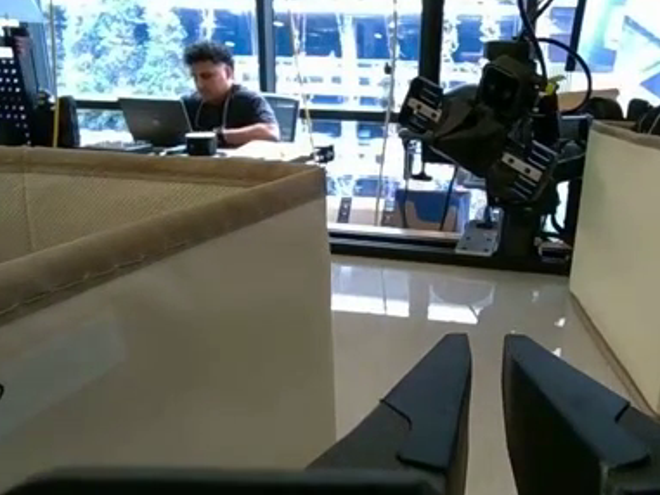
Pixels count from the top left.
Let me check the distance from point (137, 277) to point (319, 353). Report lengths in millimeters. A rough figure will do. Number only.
105
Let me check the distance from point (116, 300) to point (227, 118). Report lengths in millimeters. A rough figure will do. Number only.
2595
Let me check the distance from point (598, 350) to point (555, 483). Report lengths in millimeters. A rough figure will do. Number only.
503
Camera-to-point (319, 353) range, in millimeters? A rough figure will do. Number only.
233
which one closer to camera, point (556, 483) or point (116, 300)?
point (556, 483)
